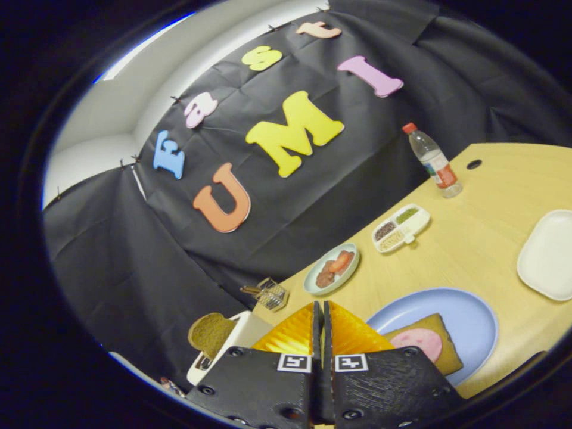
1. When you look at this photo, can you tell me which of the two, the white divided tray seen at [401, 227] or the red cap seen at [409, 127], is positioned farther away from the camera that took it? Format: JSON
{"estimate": "white divided tray"}
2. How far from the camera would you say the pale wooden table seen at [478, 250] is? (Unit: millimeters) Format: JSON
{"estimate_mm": 185}
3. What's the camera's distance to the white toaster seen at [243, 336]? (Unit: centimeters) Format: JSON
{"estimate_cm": 20.9}
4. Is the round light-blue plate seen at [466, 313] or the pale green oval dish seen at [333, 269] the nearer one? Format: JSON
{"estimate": "round light-blue plate"}
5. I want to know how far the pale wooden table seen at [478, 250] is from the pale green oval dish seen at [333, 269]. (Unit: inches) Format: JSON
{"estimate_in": 16.0}
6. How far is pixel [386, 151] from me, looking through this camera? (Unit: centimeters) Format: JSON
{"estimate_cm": 68.0}
